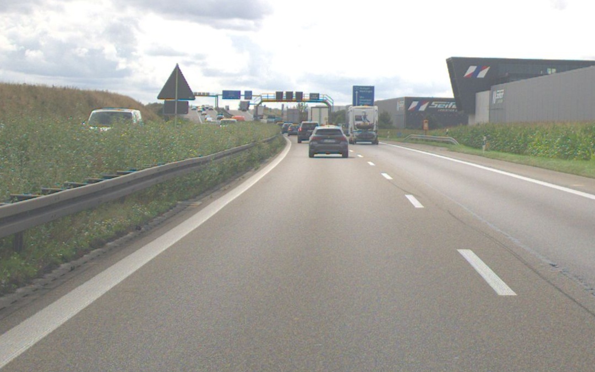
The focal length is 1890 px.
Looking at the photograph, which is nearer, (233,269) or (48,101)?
(233,269)

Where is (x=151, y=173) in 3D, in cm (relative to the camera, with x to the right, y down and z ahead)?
(-234, -21, 3035)

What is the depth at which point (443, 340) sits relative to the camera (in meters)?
13.4

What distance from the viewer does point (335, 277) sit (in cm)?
1881

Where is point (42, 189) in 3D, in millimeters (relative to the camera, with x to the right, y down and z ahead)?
(-2812, 38, 20882)

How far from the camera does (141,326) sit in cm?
1426

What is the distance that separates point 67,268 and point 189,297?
3.06m

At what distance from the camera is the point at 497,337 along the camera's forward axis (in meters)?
13.6

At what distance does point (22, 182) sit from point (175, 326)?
21.7 ft

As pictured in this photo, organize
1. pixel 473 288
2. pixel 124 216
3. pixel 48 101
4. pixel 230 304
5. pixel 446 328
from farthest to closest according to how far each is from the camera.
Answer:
pixel 48 101 → pixel 124 216 → pixel 473 288 → pixel 230 304 → pixel 446 328

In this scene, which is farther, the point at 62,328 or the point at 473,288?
the point at 473,288

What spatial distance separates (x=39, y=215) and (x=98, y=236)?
143 inches

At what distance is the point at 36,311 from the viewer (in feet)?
51.2

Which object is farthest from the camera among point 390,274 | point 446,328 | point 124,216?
point 124,216

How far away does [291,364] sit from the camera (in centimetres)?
1212

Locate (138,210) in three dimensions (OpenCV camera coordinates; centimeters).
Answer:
(-232, 35, 2770)

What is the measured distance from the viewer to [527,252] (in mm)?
22321

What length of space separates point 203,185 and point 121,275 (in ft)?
59.6

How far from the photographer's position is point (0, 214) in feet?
53.3

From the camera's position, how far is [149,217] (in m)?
28.1

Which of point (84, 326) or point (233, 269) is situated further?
point (233, 269)

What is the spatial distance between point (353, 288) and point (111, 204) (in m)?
6.97

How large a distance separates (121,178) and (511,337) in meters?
14.4
